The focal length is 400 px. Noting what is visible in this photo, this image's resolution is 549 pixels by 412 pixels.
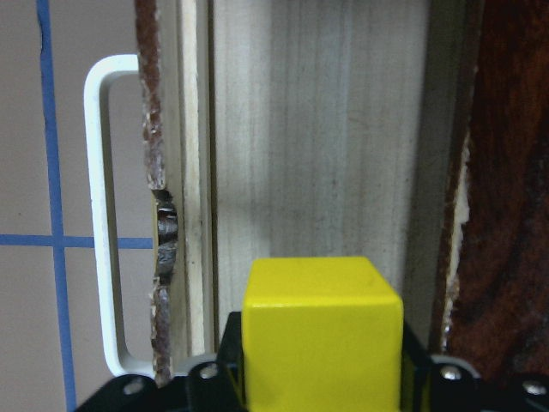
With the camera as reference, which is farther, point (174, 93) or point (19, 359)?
point (19, 359)

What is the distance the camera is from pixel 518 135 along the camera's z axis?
0.450ft

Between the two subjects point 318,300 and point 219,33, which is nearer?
point 318,300

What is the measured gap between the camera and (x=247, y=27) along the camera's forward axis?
7.20 inches

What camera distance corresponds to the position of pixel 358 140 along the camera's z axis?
19.5cm

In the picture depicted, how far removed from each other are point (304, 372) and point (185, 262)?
0.241 ft

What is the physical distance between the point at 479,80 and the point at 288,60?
8.7 cm

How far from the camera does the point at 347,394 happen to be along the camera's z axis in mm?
126

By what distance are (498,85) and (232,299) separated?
0.152 metres

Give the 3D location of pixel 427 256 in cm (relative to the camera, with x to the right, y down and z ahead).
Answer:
(7.6, 2.7, 20.8)

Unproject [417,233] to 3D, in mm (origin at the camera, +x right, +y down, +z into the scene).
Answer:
(69, 14, 206)

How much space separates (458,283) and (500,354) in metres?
0.036

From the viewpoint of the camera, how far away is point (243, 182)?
198 millimetres

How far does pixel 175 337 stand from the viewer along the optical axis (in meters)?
0.169

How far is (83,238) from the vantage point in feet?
1.140

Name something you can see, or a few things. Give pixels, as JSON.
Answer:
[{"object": "white loop handle", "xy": [99, 214]}]

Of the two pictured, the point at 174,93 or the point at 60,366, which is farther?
the point at 60,366

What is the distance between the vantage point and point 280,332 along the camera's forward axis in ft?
0.407
